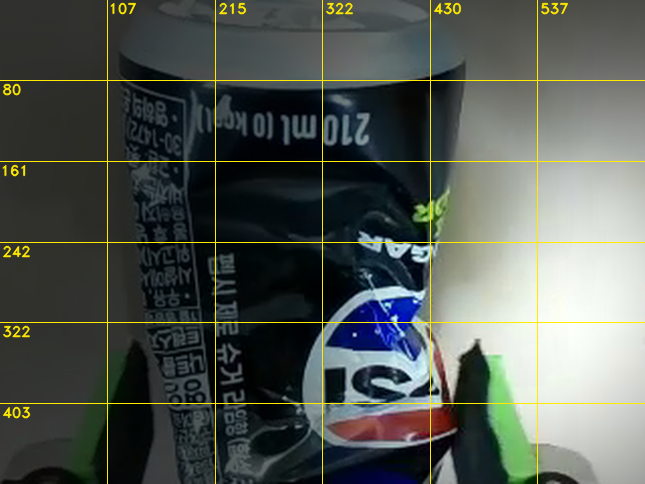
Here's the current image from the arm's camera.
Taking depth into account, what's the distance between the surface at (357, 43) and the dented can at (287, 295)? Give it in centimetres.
4 cm
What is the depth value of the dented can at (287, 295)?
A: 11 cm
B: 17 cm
A: 11 cm
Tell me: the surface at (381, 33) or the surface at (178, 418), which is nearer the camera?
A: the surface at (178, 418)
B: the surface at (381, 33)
B: the surface at (381, 33)
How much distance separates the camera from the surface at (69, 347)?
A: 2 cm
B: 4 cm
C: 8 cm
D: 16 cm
D: 16 cm
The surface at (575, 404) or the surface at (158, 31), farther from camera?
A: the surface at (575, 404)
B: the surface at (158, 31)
A: the surface at (575, 404)
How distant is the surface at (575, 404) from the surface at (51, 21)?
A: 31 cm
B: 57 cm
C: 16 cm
C: 16 cm
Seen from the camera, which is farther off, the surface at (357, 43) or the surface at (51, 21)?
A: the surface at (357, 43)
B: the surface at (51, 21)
B: the surface at (51, 21)
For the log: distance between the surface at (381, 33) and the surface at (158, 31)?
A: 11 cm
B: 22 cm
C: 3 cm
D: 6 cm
C: 3 cm
